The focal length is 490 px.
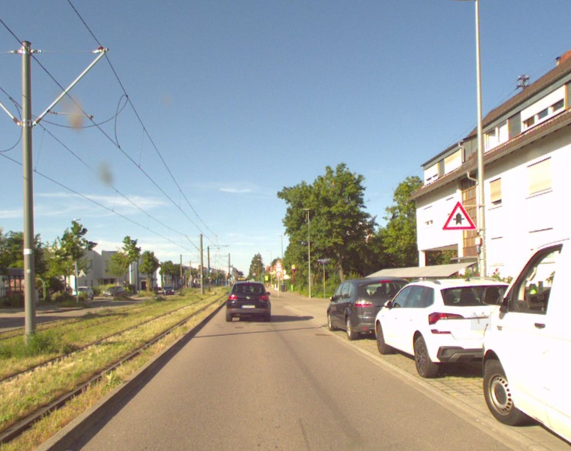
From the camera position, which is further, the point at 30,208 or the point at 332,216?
the point at 332,216

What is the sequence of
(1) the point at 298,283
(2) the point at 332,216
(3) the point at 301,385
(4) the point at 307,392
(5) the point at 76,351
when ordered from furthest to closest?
1. (1) the point at 298,283
2. (2) the point at 332,216
3. (5) the point at 76,351
4. (3) the point at 301,385
5. (4) the point at 307,392

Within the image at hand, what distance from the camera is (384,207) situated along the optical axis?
4997cm

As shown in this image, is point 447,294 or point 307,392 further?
point 447,294

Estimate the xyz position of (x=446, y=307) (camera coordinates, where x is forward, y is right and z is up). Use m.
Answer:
(7.56, 2.37, -1.24)

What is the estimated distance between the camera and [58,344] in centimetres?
1150

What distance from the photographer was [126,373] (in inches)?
314

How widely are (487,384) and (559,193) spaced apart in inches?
669

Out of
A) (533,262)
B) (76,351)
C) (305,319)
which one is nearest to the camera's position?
(533,262)

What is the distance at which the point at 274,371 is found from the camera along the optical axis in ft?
27.5

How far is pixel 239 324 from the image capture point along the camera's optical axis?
18445mm

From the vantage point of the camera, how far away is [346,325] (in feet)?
44.0

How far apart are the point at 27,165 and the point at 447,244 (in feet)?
82.0

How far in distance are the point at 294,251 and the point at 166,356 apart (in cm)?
4361

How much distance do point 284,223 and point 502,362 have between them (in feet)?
157

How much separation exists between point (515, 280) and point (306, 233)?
1787 inches

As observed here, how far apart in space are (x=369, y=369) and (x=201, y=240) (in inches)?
1957

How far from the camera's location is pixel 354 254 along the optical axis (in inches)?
2352

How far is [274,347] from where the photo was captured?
38.4ft

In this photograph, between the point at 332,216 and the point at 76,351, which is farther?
the point at 332,216

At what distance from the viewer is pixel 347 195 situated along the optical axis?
48.2 m

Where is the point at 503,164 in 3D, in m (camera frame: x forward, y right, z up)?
(24.37, 9.91, 2.62)

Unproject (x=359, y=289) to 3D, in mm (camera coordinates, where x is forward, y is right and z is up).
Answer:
(12739, 1839, -1672)
